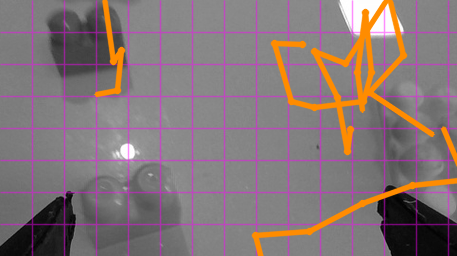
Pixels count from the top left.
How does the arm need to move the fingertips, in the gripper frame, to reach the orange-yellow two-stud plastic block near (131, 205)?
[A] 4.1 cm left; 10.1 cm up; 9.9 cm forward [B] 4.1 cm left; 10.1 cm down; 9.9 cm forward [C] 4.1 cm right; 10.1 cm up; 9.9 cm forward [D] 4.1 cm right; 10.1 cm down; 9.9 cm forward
B
